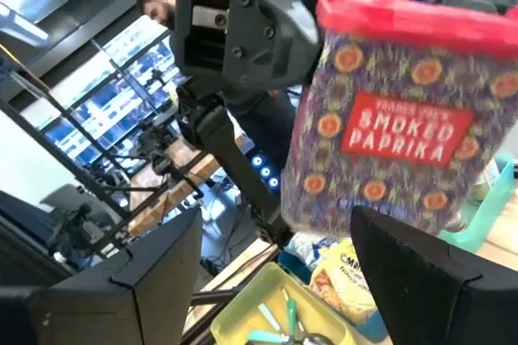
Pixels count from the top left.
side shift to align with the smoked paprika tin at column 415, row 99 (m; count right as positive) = 0.038
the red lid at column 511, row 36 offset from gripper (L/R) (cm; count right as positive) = 5.7
